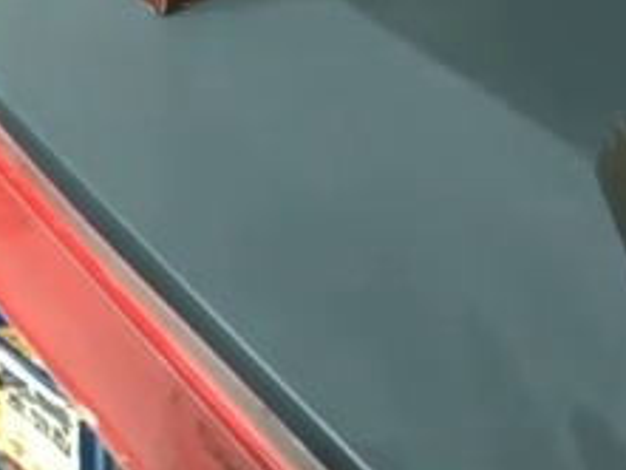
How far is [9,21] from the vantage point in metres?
0.320

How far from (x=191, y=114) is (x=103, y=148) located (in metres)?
0.031

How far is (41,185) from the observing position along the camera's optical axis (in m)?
0.279

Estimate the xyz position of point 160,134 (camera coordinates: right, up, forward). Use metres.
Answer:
(-0.049, 0.032, 0.291)

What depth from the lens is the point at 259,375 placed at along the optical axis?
9.59 inches

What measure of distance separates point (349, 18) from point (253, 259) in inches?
4.58

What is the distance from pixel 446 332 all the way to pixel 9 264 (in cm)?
14.0

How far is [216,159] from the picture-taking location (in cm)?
28.6

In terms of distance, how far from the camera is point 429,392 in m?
0.244

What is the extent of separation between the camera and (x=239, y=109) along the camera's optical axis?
302 mm

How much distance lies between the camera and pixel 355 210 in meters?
0.279

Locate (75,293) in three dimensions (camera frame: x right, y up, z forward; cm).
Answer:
(-7.1, -1.7, 27.3)

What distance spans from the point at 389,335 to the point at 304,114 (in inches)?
3.34

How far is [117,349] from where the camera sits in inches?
10.43

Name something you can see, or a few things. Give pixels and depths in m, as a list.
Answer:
- grey shelf board [417,140]: 0.299 m
